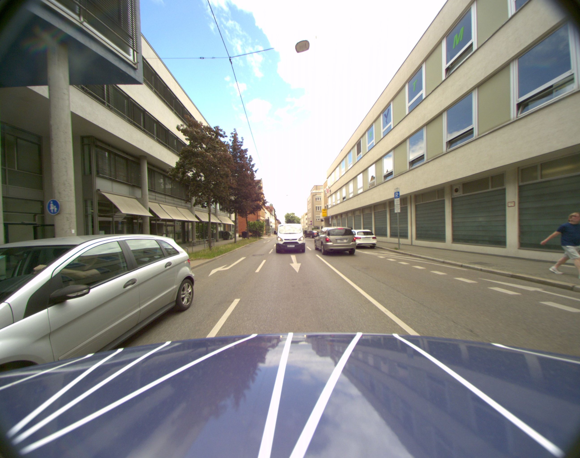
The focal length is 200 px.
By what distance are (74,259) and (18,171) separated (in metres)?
13.9

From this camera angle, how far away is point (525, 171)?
27.2 ft

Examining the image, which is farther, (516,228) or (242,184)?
(242,184)

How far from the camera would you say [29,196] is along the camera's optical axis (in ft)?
34.4

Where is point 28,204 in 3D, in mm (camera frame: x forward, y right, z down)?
(11104, -14323, -1429)

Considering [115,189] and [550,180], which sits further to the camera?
[115,189]

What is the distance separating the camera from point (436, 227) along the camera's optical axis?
1331 centimetres

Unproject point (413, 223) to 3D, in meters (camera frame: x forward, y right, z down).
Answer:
(15.48, 9.33, -0.60)

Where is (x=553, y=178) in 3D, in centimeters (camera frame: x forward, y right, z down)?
(736, 949, -192)

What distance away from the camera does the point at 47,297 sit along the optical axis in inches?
77.0

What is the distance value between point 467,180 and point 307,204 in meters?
59.7

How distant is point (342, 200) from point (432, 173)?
2024 centimetres

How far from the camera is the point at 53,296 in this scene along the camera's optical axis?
78.9 inches

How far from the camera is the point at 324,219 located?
56668 mm

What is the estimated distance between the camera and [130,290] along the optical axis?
2.76m

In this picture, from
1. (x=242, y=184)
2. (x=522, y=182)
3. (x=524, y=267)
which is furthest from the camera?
(x=242, y=184)

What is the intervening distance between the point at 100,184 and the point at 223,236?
2283 cm

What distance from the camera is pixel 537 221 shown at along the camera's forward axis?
7.90 meters

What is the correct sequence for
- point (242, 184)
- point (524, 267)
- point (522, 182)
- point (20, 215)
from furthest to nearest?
point (242, 184), point (20, 215), point (522, 182), point (524, 267)

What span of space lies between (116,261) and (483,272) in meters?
9.81

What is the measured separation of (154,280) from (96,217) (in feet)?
38.7

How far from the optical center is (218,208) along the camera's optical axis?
29.2 meters
